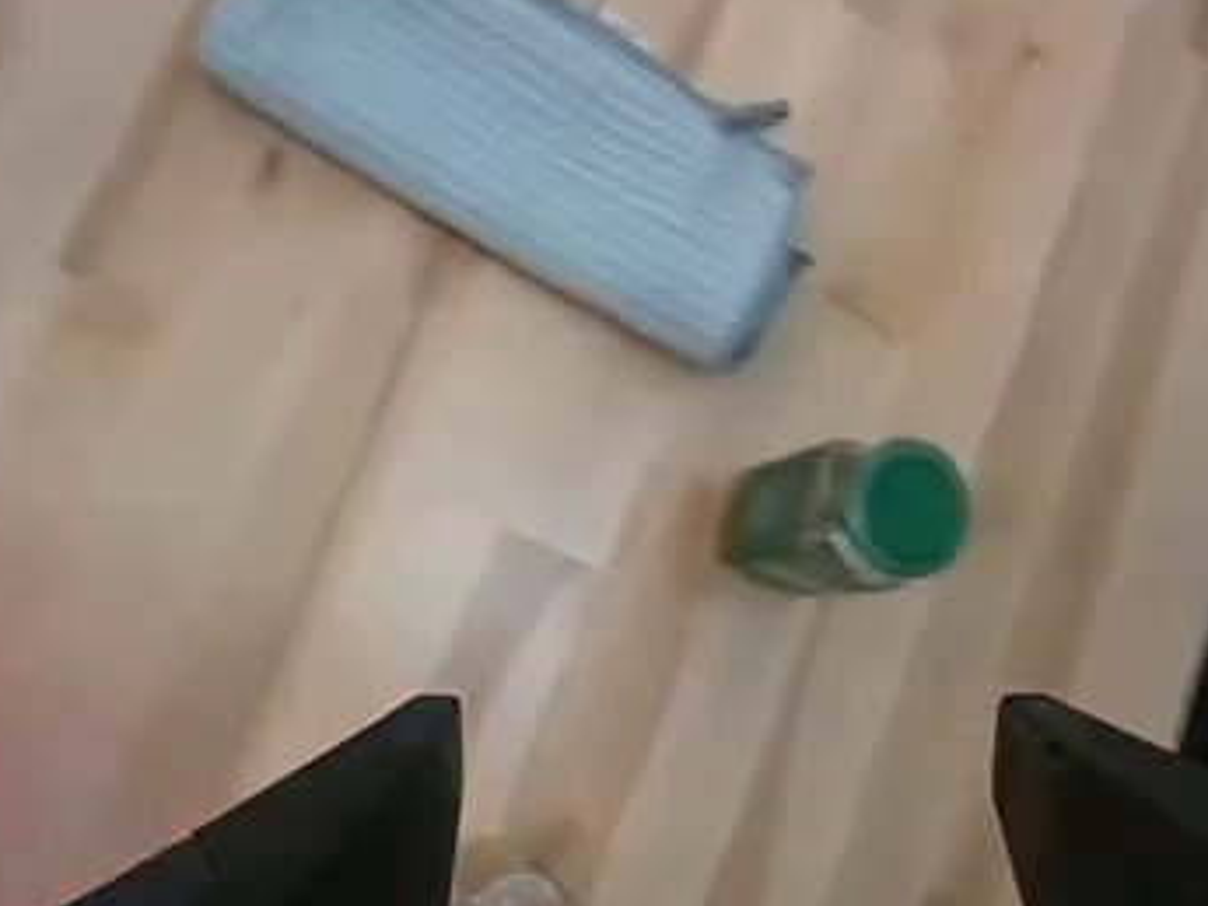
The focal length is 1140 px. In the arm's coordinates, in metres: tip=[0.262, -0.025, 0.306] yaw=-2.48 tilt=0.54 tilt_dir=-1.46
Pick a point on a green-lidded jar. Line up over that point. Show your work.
Green-lidded jar: at (849, 512)
Where the gripper would land: (396, 683)
Error right in the picture ≈ 0.125 m
Error up in the picture ≈ 0.053 m
Picture right, in the arm's axes = (cos(yaw), sin(yaw)) = (cos(-2.48), sin(-2.48)) = (-0.789, -0.614)
Picture up, in the arm's axes = (-sin(yaw), cos(yaw)) = (0.614, -0.789)
Move = error right · picture right + error up · picture up = 0.125 · (-0.789, -0.614) + 0.053 · (0.614, -0.789) = (-0.066, -0.119) m
Target = tip + move = (0.262, -0.025) + (-0.066, -0.119) = (0.196, -0.144) m
Length of the move = √((-0.066)² + (-0.119)²) = 0.136 m
Lined up before the move (within 0.02 m)? 0.136 ≥ 0.02, so no
